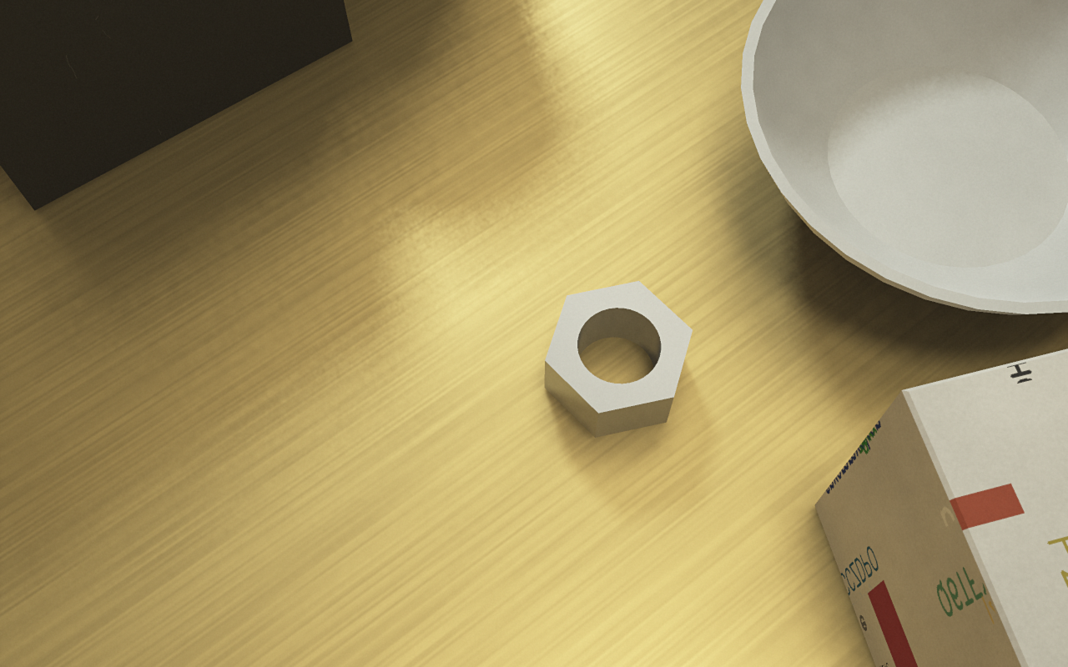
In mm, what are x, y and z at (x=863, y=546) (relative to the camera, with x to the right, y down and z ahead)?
(72, 47, 248)

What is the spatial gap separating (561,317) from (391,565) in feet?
0.237

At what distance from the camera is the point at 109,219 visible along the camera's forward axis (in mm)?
310

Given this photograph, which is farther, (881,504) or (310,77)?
(310,77)

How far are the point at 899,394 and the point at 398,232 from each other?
0.488 ft

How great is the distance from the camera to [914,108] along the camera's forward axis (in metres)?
0.321

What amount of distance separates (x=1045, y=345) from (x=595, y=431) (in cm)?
12.0

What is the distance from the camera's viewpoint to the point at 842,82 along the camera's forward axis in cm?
32.2

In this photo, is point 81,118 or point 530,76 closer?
point 81,118

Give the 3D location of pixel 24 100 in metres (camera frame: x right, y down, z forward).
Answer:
(-0.125, -0.057, 0.279)

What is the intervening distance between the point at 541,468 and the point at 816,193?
0.104m

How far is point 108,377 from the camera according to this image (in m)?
0.290

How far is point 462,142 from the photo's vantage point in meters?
0.321

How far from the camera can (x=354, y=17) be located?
34.0 centimetres

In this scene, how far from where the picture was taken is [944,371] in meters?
0.290

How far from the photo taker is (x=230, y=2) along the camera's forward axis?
295mm

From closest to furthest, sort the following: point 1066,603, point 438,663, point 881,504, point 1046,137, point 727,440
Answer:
point 1066,603 < point 881,504 < point 438,663 < point 727,440 < point 1046,137

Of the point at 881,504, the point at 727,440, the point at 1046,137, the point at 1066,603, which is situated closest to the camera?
the point at 1066,603

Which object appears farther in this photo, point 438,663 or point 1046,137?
point 1046,137

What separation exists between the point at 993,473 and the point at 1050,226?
12.9cm

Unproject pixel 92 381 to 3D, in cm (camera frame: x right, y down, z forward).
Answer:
(-11.3, 1.2, 29.0)

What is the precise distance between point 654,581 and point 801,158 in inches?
4.73

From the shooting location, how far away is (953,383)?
0.209m
